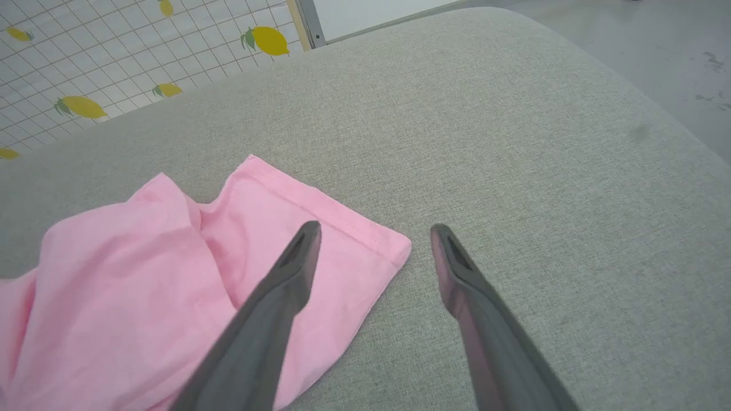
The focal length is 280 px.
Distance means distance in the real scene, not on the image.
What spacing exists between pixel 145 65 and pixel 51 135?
1.341ft

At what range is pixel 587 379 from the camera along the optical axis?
140mm

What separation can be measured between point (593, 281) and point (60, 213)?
450 millimetres

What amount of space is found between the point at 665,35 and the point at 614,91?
1035 mm

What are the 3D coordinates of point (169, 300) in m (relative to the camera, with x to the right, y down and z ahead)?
(-0.112, 0.055, 0.158)

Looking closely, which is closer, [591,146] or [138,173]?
[591,146]

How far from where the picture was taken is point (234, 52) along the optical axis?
2.583 ft

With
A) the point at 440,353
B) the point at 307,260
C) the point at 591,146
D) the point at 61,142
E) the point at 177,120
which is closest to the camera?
the point at 307,260

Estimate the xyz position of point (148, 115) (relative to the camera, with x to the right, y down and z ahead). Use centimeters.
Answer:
(-27.9, -11.5, 35.6)

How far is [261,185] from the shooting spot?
0.227 m

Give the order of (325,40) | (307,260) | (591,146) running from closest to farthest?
1. (307,260)
2. (591,146)
3. (325,40)

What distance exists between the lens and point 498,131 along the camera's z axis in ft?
0.776

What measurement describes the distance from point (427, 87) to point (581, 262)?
0.201m

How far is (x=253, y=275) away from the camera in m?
0.185

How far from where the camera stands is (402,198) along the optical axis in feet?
0.686

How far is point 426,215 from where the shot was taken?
199mm

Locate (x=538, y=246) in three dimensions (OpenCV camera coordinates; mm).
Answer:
(110, 27, 179)

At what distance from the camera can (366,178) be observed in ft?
0.735

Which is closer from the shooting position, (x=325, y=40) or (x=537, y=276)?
(x=537, y=276)

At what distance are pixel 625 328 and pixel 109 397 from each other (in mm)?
274

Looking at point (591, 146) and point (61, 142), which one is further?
point (61, 142)

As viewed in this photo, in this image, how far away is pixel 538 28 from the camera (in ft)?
1.067

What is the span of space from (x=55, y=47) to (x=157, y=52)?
0.239 meters
